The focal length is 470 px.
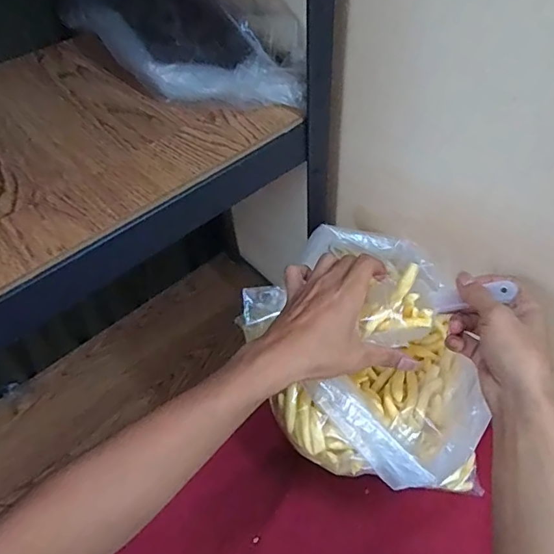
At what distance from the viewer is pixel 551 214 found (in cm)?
38.5

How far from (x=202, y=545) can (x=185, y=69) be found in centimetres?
49.9

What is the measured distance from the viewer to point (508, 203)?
414 millimetres

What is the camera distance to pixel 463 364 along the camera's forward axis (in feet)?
1.589

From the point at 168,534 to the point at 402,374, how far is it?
30.4cm

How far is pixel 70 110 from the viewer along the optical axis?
1.681ft

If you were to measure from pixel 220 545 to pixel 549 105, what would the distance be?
20.95 inches

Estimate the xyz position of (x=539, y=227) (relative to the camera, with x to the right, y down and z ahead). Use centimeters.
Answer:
(23.6, -4.4, 40.2)

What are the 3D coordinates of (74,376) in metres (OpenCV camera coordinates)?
(-0.355, 0.176, 0.885)

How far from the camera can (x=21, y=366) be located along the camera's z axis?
85.9cm

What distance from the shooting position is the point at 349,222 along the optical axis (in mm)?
612

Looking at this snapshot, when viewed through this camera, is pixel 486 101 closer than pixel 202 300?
Yes

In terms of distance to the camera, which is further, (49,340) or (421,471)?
(49,340)

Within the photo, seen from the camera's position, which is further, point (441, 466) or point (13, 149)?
point (13, 149)

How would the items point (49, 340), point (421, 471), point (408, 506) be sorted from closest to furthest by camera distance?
point (421, 471)
point (408, 506)
point (49, 340)

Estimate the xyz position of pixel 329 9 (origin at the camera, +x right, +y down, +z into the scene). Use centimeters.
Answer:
(4.7, -23.4, 40.3)

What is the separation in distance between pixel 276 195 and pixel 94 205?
740 millimetres

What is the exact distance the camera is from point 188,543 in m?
0.528

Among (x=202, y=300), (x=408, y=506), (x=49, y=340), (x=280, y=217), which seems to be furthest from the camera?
(x=280, y=217)

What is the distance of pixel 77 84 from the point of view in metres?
0.540

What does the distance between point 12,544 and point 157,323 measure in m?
0.621

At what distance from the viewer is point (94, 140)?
1.575 feet

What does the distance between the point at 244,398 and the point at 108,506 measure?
0.116m
